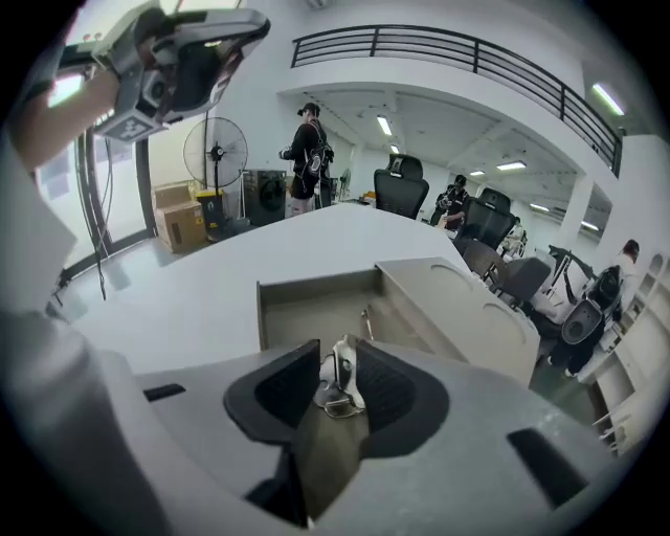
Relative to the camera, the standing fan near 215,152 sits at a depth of 4.1 feet.
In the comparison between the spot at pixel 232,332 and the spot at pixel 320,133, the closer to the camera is the spot at pixel 232,332.
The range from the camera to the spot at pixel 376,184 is 4.2 feet.
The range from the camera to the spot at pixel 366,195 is 18.3 feet.
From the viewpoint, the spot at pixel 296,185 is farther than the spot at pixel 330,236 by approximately 4.0 feet.
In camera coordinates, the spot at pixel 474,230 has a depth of 4.1 feet.
